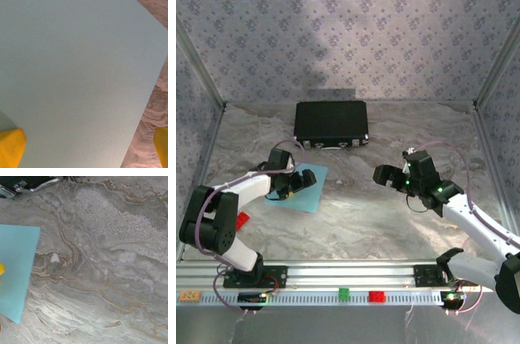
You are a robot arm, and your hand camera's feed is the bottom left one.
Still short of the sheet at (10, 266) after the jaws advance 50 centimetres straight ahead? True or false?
false
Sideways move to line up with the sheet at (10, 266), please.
0.16 metres left
